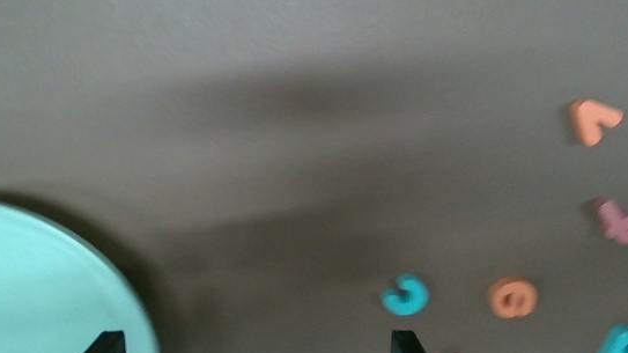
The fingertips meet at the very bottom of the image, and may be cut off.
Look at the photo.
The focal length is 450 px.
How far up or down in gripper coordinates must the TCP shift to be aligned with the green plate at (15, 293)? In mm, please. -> 20 mm down
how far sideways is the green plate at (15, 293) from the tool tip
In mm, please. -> 153 mm to the left
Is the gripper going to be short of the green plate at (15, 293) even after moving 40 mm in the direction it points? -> yes
